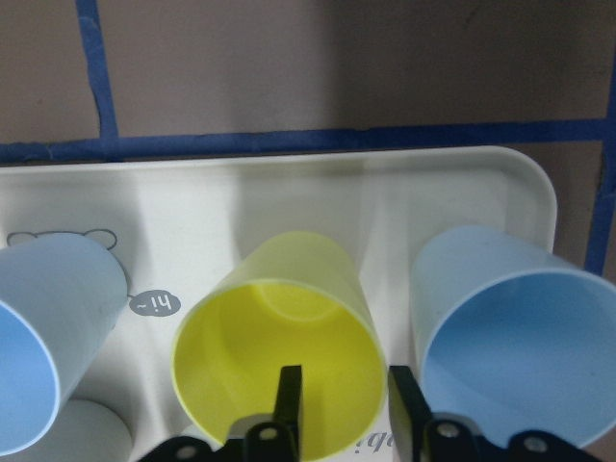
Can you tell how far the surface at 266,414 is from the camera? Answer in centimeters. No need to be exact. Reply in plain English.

Along the camera's viewing axis, the surface at 266,414 is 13 cm out.

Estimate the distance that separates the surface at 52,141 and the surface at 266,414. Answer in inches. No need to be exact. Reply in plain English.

The 3D distance between the surface at 52,141 and the surface at 266,414 comes to 7 in.

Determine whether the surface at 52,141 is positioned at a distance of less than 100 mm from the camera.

no

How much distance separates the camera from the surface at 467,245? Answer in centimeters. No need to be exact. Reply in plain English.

Relative to the camera, the surface at 467,245 sits at a depth of 19 cm.

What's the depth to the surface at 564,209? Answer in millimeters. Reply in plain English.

The distance from the camera to the surface at 564,209 is 221 mm.

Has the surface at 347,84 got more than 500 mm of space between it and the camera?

no

